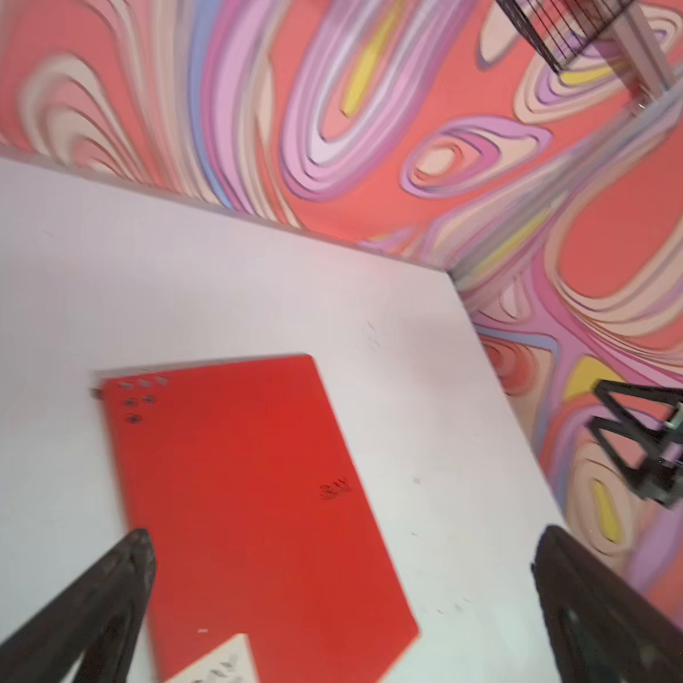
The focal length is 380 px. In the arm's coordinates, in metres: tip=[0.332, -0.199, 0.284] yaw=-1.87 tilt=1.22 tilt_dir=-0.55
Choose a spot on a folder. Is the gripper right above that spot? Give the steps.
Folder: at (253, 502)
Where the gripper would land: (120, 634)
Offset right in the image: about 0.086 m
Offset up in the image: about 0.097 m
Image right, in the arm's axes = (cos(yaw), sin(yaw)) = (cos(-1.87), sin(-1.87)) = (-0.295, -0.956)
Image up, in the arm's axes = (-sin(yaw), cos(yaw)) = (0.956, -0.295)
Move = offset right * image right + offset up * image up = 0.086 * (-0.295, -0.956) + 0.097 * (0.956, -0.295) = (0.067, -0.111) m
Goal = tip + move = (0.332, -0.199) + (0.067, -0.111) = (0.399, -0.310) m
Length of the move = sqrt(0.067^2 + (-0.111)^2) = 0.130 m
Lined up (within 0.02 m)? 0.130 >= 0.02, so no
